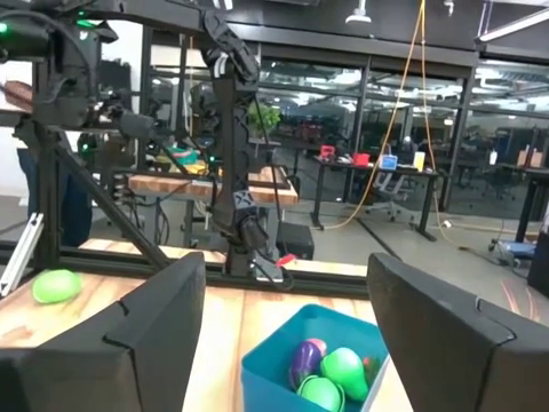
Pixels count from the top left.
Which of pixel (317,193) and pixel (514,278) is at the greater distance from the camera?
Pixel (317,193).
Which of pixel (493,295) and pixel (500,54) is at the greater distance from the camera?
Pixel (500,54).
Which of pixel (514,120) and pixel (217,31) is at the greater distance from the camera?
Pixel (514,120).
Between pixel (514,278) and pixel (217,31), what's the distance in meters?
Around 3.56 meters.
